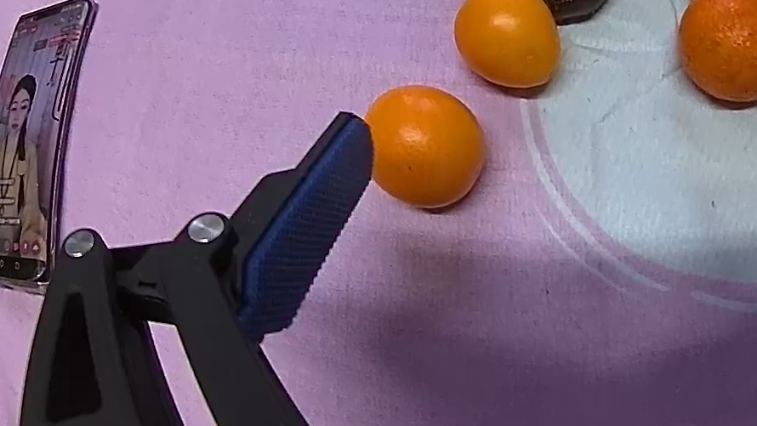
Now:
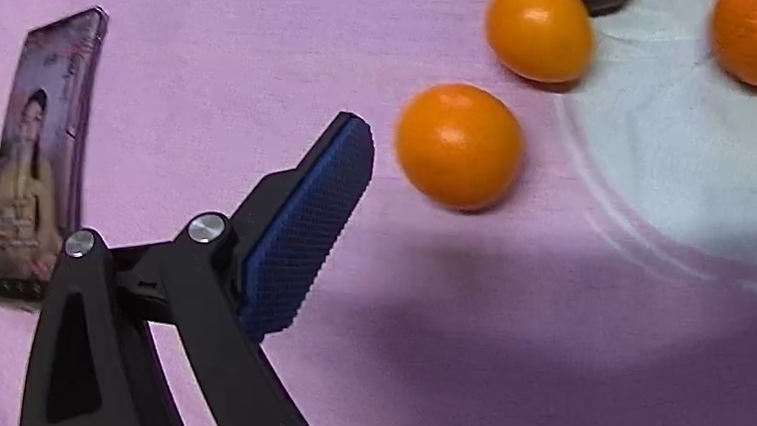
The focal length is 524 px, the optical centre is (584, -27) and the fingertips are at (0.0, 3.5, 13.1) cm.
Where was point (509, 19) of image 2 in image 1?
[478, 25]
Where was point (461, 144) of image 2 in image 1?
[423, 146]
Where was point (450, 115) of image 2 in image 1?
[412, 116]
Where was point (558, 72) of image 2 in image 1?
[524, 78]
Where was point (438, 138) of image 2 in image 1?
[400, 139]
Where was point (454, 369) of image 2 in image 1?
[416, 366]
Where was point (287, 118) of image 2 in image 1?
[262, 115]
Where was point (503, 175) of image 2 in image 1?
[465, 178]
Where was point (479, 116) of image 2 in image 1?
[442, 118]
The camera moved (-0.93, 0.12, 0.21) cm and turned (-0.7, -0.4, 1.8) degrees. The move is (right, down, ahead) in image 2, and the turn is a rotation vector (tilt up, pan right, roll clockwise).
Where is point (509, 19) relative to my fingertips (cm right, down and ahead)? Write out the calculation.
Match in image 1: (478, 25)
Lens distortion: too large to triangulate
Depth by eye ~ 16.8 cm
Right of the camera = (x - centre x) * depth / focal length = (509 - 584) * 16.8 / 524 = -2.4 cm
Down from the camera = (y - centre y) * depth / focal length = (19 - (-27)) * 16.8 / 524 = 1.5 cm
From the fingertips = (right, down, depth) - fingertips = (-2.4, 1.5, 16.8) - (0.0, 3.5, 13.1) = (-2.4, -2.0, 3.7) cm
Between the fingers? no
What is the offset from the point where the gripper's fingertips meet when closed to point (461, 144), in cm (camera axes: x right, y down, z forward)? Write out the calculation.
Match in image 1: (423, 146)
Lens distortion: too large to triangulate
Depth by eye ~ 13.6 cm
Right of the camera ~ -3.4 cm
Down from the camera ~ 4.7 cm
From the fingertips = (right, down, depth) - fingertips = (-3.4, 4.7, 13.6) - (0.0, 3.5, 13.1) = (-3.4, 1.2, 0.5) cm
Between the fingers? maybe
